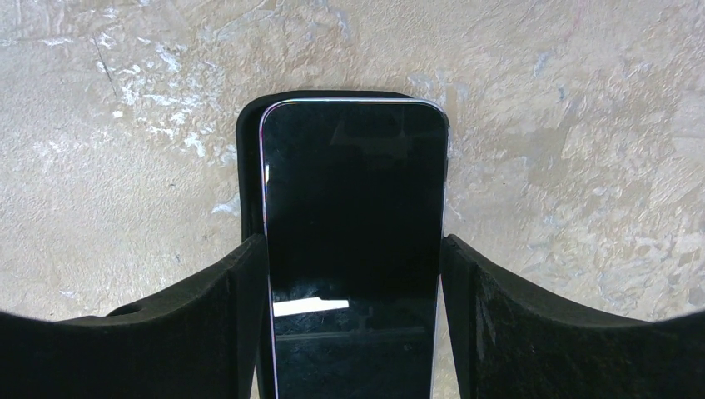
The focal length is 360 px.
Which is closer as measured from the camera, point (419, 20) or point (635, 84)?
point (419, 20)

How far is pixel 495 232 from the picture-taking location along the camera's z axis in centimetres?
17.6

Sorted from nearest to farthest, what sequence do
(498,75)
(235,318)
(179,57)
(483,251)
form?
(235,318) → (179,57) → (498,75) → (483,251)

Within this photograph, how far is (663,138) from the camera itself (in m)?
0.177

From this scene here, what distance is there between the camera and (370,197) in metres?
0.142

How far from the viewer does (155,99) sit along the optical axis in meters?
0.133

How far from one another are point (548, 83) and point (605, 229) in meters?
0.088

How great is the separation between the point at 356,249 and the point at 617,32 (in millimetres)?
149

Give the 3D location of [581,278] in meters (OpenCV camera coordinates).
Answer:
(0.126, 0.044, 0.195)

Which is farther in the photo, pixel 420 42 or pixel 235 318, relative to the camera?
pixel 420 42

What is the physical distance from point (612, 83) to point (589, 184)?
0.048 meters

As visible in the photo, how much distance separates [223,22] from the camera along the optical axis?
0.130m

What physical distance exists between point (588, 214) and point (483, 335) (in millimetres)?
127

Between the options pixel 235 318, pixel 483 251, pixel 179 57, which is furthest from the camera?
pixel 483 251

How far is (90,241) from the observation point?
0.144 meters

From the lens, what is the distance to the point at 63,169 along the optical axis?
135 mm

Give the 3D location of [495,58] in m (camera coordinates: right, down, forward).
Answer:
(0.060, -0.059, 0.151)

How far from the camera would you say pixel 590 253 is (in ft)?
0.625

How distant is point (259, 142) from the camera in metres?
0.135

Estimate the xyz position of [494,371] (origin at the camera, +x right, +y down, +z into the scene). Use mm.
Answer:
(35, 42, 87)

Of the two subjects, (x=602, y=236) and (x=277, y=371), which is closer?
(x=277, y=371)

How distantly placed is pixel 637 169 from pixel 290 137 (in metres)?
0.174

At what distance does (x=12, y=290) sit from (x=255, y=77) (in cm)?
12.8
